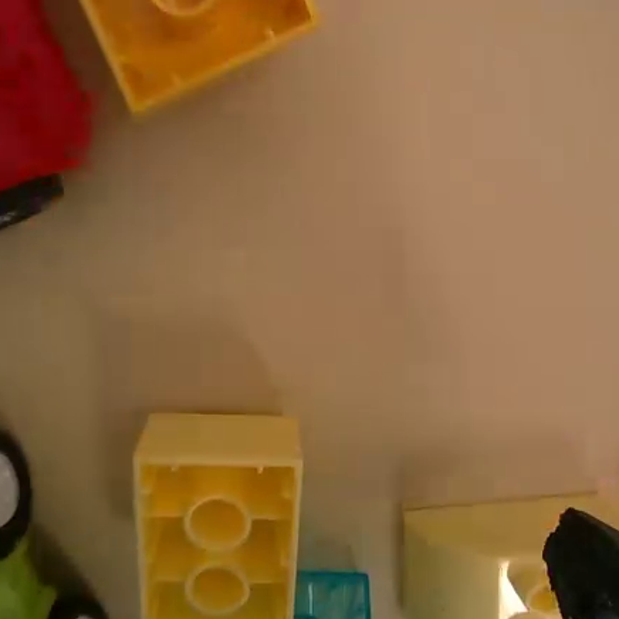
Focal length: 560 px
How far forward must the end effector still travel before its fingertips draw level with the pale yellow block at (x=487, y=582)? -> Roughly 1.7 centimetres
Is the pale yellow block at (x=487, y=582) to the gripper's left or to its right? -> Right
